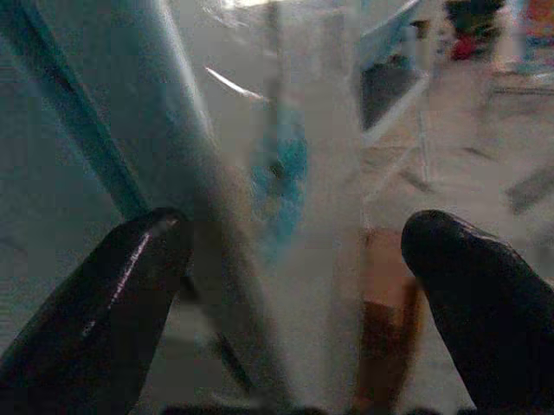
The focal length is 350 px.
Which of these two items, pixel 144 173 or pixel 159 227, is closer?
pixel 159 227

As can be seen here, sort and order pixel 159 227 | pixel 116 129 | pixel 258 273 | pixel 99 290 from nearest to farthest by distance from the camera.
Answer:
1. pixel 99 290
2. pixel 159 227
3. pixel 116 129
4. pixel 258 273

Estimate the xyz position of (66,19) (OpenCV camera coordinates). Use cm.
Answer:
(-5.7, -5.0, 9.3)

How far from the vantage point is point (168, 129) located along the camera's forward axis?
0.105 m

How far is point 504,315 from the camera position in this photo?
0.064 metres

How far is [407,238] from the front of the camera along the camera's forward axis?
0.106 metres

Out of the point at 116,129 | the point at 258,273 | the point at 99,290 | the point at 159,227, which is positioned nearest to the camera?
the point at 99,290

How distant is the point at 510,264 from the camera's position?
0.069m

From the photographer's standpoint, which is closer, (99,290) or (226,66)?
(99,290)

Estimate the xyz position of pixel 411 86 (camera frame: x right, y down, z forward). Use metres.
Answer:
(0.340, -0.314, 0.913)

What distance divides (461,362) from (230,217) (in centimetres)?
8.3

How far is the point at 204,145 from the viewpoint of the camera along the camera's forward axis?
0.361 ft

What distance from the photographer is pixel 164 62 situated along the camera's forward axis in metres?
0.095

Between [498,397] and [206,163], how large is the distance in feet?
0.307

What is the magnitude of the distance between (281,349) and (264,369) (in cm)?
2.3

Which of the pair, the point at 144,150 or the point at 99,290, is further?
the point at 144,150

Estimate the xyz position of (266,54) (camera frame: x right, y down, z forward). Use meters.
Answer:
(-0.006, -0.066, 0.151)

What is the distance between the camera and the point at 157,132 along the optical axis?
0.351 feet

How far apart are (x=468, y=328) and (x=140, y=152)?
10.3cm

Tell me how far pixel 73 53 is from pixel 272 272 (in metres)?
0.125

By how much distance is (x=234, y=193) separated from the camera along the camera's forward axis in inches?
5.10

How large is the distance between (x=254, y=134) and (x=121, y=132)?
0.168 ft

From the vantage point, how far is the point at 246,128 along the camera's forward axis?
0.136m
